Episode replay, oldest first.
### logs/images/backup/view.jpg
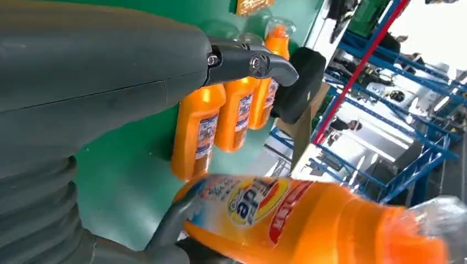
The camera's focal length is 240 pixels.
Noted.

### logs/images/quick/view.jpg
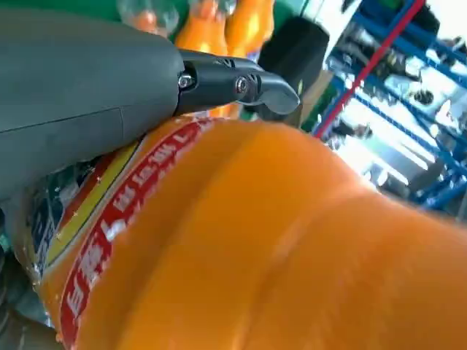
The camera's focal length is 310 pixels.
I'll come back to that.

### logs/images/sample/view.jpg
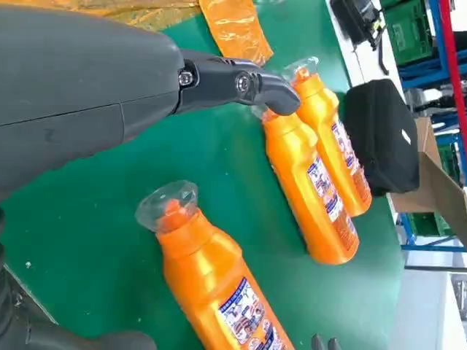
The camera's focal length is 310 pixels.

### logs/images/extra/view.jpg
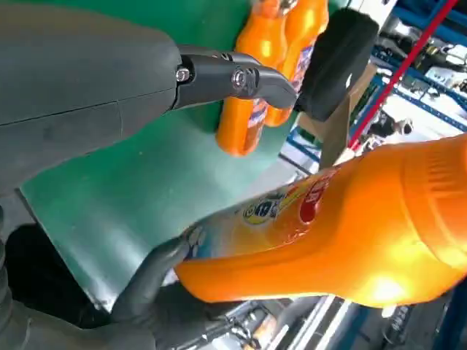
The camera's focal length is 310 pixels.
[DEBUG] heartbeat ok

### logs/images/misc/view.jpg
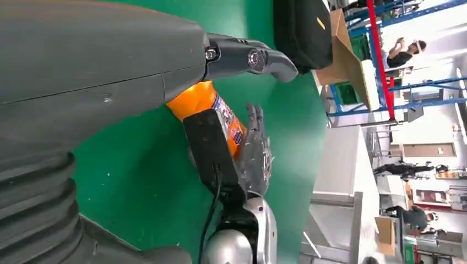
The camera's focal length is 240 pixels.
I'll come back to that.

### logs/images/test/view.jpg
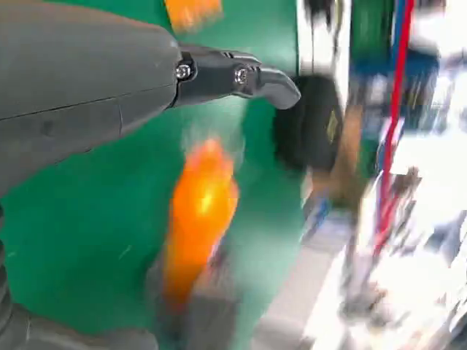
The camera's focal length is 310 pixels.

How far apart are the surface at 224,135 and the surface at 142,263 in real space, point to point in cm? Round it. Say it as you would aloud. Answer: twenty-six centimetres
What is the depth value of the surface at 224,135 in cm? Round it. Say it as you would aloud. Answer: fifty-six centimetres
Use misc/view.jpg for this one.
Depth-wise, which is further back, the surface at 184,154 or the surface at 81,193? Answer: the surface at 184,154
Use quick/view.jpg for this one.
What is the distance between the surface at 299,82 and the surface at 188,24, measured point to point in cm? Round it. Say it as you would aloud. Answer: forty-two centimetres
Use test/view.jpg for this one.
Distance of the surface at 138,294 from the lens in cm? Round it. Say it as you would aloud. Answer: forty-two centimetres
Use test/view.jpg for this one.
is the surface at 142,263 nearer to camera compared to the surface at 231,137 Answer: yes
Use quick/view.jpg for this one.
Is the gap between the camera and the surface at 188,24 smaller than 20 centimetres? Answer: no
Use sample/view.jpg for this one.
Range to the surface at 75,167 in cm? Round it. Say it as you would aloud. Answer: twenty-six centimetres
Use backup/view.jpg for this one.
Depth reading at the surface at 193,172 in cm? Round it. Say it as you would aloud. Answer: forty-eight centimetres
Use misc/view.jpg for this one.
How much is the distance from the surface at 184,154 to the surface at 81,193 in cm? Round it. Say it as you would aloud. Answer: fifteen centimetres
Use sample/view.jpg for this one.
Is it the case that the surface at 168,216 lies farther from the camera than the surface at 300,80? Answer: no
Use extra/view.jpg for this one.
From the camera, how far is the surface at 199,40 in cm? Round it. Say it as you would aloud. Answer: forty centimetres
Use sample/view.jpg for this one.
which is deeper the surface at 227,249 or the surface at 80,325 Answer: the surface at 227,249
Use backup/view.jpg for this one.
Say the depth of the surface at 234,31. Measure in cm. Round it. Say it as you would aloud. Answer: forty-five centimetres
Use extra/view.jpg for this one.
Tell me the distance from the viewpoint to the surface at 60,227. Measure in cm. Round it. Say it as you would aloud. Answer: thirty-seven centimetres
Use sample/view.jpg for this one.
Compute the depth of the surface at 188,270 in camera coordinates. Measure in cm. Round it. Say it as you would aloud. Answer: twenty-seven centimetres
